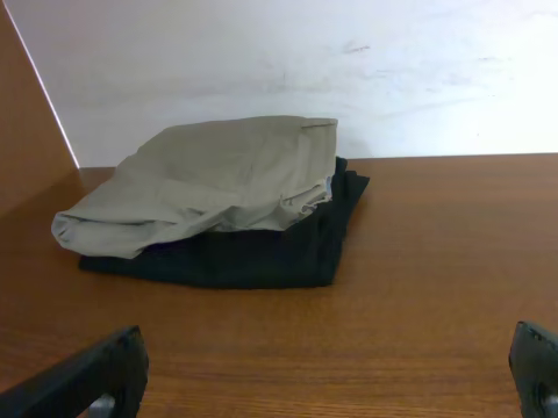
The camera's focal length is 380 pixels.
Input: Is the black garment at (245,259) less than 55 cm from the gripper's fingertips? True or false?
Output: true
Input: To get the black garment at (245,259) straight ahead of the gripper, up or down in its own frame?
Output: down
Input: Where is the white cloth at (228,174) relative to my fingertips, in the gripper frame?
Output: left by 12.3 cm, down by 8.7 cm, forward by 35.0 cm
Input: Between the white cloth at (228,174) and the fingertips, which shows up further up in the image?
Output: the white cloth at (228,174)
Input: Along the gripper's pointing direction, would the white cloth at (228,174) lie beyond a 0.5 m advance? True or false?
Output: false
